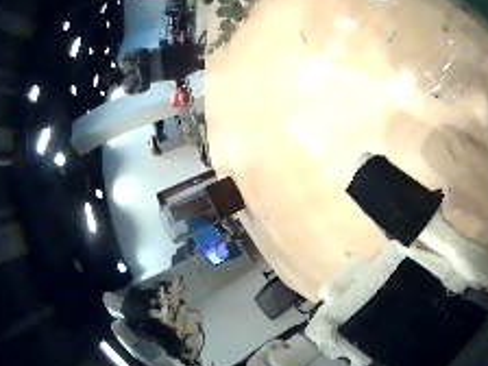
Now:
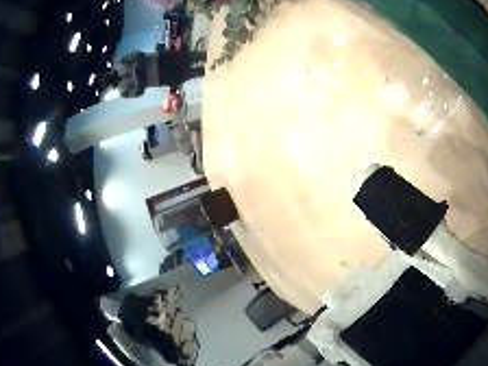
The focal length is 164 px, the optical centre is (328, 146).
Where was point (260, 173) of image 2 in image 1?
[262, 158]
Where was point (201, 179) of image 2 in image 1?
[210, 171]
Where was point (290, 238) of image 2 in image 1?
[295, 226]
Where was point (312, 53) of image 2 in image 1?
[310, 20]
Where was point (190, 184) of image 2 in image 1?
[200, 176]
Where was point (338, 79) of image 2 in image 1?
[339, 44]
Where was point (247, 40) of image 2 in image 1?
[242, 17]
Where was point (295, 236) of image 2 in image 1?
[299, 224]
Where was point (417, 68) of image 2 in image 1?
[429, 24]
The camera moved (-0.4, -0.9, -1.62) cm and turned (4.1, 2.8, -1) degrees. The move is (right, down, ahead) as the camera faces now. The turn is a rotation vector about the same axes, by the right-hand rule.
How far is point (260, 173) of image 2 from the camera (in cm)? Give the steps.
Same point in image 1: (262, 158)
Lens distortion: small
With the camera's turn undone = (262, 158) rotated by (-4.1, -2.8, 1) degrees = (252, 169)
Disparity in x = 252 - 260 = -8 px, too small to triangulate
Depth ≈ 24.4 cm
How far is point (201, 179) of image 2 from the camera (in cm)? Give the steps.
Same point in image 1: (210, 171)
Lens distortion: too large to triangulate
Depth ≈ 363.6 cm
